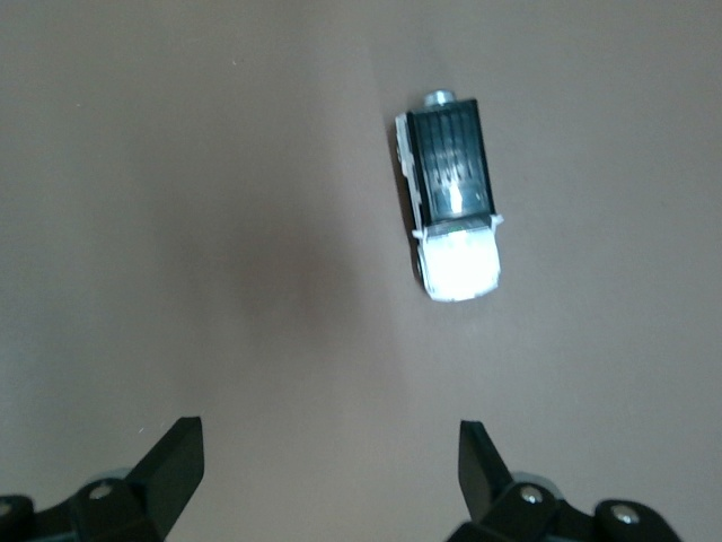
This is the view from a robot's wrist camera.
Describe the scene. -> A small white and black toy vehicle sits on a plain greyish-brown surface, seen from above. Two black gripper fingers reach in from the bottom corners. The surface is otherwise mostly bare, with a soft shadow to the left of the middle.
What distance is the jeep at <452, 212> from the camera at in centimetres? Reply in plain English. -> Its depth is about 26.6 cm.
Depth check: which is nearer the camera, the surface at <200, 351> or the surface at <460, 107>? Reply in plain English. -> The surface at <460, 107> is in front.
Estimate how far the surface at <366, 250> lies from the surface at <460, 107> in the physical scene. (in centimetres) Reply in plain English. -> Somewhere around 11.3 cm.
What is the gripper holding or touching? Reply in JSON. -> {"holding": null, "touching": null}
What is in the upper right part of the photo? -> A toy vehicle
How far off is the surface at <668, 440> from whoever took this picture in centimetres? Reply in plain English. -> Roughly 32.1 cm.
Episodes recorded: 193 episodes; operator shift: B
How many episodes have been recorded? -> 193 episodes
